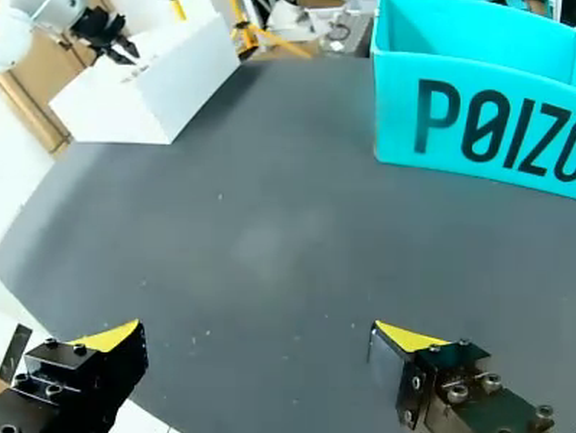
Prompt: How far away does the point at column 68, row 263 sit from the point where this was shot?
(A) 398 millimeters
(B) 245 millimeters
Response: (A)

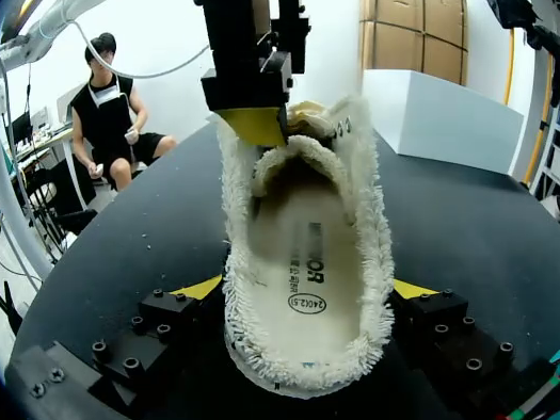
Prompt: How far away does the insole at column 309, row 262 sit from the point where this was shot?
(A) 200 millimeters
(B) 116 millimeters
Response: (B)

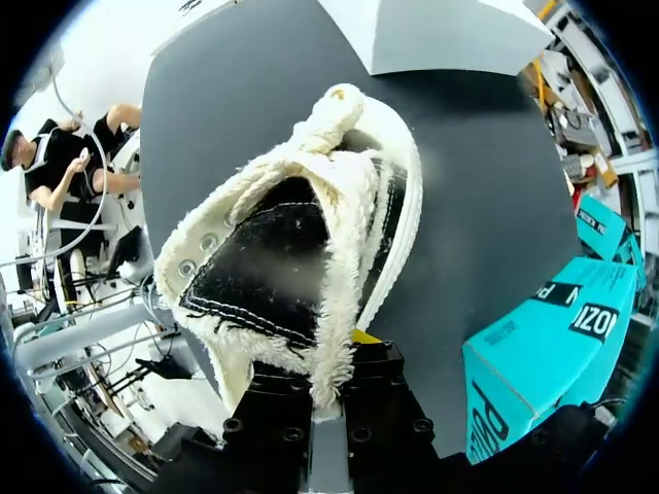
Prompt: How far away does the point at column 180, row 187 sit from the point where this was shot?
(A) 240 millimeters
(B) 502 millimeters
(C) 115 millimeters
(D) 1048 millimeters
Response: (A)

